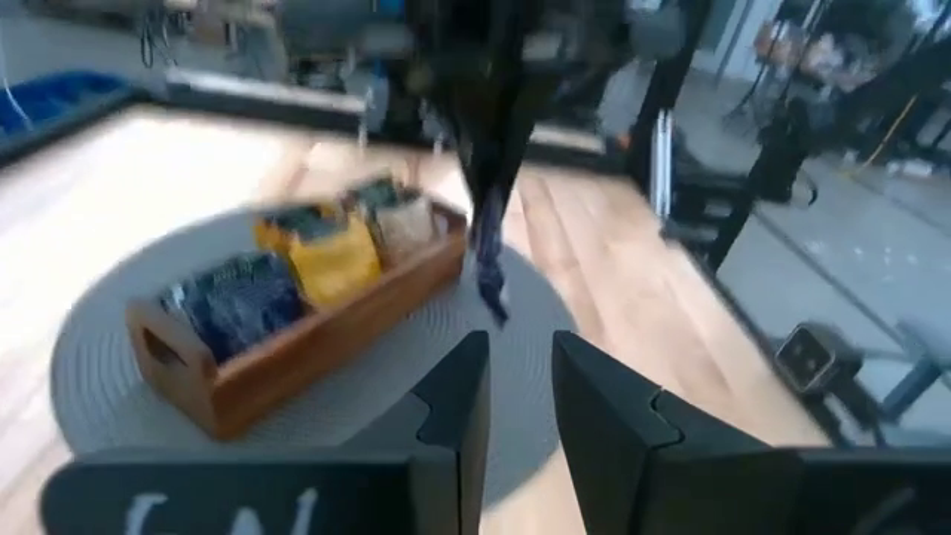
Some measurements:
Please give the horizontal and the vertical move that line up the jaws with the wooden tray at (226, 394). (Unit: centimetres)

Left: 14.4 cm and down: 9.2 cm

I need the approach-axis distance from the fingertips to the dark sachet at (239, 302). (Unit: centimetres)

15.9 cm

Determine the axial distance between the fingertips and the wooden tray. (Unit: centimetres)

11.8 cm

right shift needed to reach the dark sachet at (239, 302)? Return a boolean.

False

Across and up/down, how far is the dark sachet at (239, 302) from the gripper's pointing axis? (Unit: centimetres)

Left: 15.0 cm and down: 5.7 cm

